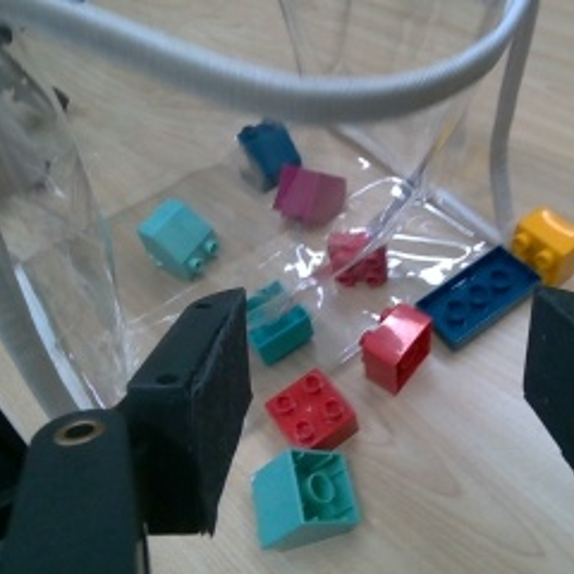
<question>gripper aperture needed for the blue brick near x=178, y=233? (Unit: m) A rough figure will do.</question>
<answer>0.04</answer>
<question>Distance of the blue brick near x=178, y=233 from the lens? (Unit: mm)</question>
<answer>307</answer>
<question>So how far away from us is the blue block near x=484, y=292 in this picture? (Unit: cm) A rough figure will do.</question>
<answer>28</answer>
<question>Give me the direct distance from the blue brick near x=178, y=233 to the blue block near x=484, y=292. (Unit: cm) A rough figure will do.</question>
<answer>18</answer>
